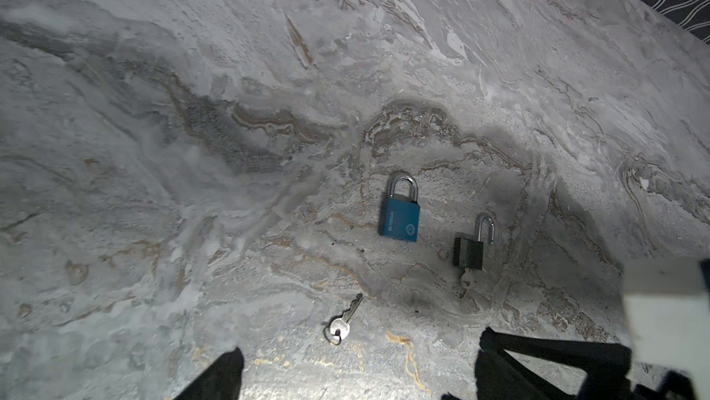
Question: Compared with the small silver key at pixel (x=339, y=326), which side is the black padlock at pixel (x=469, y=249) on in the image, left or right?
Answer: Right

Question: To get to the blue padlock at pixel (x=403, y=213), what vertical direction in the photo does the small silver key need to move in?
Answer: Up

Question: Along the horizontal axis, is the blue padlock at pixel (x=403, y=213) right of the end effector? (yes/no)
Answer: Yes

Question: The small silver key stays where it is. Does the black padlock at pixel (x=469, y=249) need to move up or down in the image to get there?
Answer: Down

